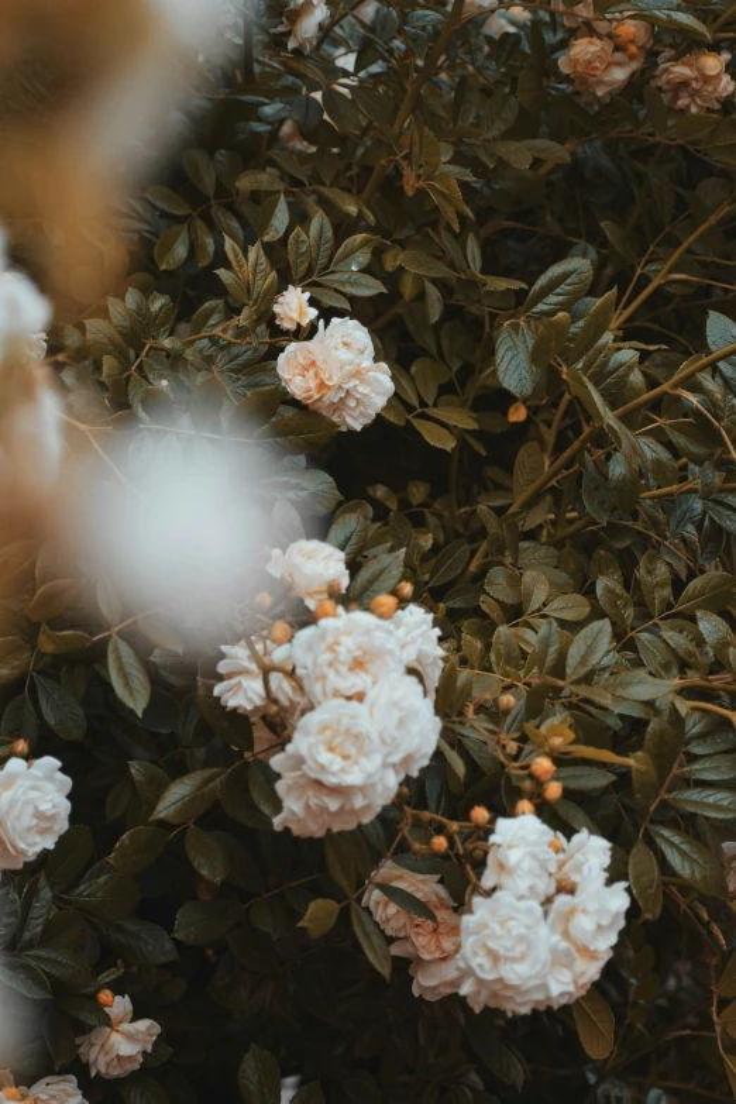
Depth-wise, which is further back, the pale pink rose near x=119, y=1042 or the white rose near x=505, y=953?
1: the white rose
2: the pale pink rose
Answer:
2
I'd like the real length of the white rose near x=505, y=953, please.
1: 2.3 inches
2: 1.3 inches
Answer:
1
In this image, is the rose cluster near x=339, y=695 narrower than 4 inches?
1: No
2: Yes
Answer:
1
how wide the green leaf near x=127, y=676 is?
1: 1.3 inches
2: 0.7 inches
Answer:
2
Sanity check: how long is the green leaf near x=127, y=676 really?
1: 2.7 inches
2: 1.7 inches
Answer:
2
